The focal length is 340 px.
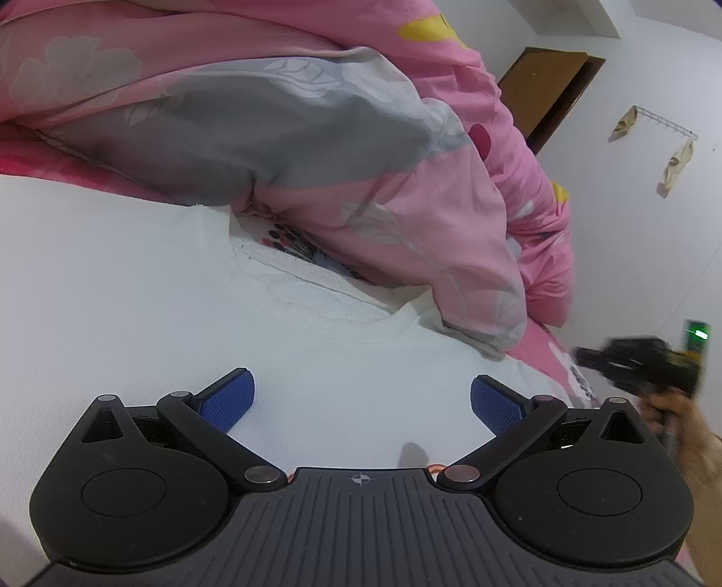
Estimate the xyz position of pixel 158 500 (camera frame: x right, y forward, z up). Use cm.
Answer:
(-3.8, 4.6, -3.8)

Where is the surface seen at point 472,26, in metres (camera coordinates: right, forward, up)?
(0.841, 1.858, 2.042)

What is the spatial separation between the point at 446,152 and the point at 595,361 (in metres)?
0.300

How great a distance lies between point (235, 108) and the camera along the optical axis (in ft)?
0.607

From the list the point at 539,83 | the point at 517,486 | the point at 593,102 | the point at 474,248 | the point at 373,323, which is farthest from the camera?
the point at 539,83

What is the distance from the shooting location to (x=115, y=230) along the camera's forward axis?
0.146m

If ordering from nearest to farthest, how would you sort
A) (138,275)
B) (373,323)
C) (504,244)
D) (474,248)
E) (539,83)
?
(138,275)
(373,323)
(474,248)
(504,244)
(539,83)

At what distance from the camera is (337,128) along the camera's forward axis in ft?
0.684

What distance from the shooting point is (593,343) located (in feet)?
3.935

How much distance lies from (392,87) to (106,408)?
0.845 ft

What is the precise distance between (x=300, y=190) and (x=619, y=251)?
5.072 feet

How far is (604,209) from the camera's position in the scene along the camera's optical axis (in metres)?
1.307

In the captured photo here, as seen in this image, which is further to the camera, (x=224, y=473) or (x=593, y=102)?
(x=593, y=102)

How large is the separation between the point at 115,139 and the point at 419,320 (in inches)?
11.25

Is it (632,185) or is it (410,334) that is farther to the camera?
(632,185)

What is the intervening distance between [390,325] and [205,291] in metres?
0.138

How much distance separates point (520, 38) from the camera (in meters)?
1.945

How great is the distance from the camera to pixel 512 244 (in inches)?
20.30

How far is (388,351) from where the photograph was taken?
22.5 centimetres

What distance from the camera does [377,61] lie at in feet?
0.720

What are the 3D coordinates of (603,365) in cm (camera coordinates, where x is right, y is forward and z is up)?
(29.0, 32.4, -8.3)

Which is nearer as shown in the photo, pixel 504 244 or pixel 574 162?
pixel 504 244

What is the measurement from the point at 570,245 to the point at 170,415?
805 millimetres
